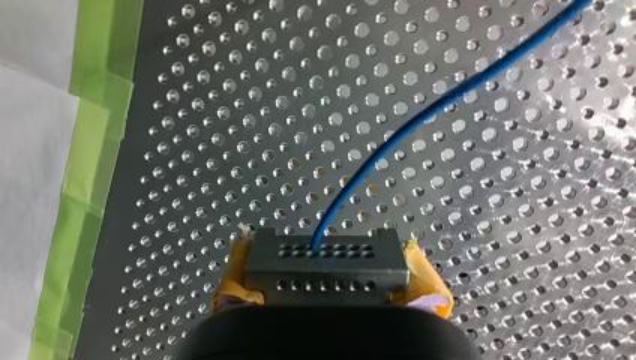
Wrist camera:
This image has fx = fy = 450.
### the perforated table seen at 225,113 or the surface at 584,57 nearer to camera
I'd say the surface at 584,57.

### Which is further off, the surface at 122,302 or the surface at 317,24?
the surface at 122,302

### Estimate depth: the surface at 483,179.
I'd say 12.0 inches.

### Depth reading at the surface at 294,32?
It's about 12.0 inches away.

### How far off is the surface at 48,96 from whoever took this picture?
Approximately 13.9 inches.

### depth from camera for the surface at 8,138
The camera is 14.7 inches from the surface at 8,138.

